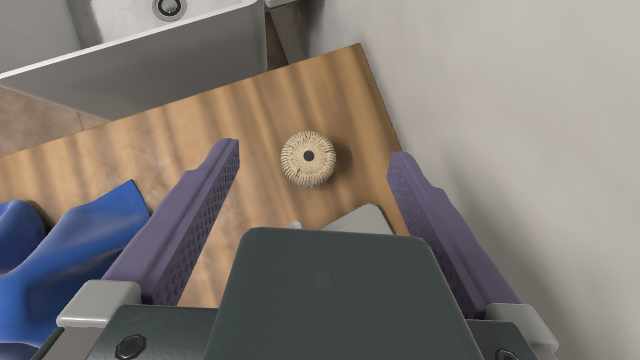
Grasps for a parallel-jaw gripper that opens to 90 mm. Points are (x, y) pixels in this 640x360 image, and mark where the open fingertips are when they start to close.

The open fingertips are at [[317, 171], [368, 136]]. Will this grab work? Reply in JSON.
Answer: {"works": false, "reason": "finger_hits_object"}

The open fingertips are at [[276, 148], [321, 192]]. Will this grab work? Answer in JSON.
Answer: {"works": true}

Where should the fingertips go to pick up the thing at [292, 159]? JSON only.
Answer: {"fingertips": [[275, 154], [339, 166]]}

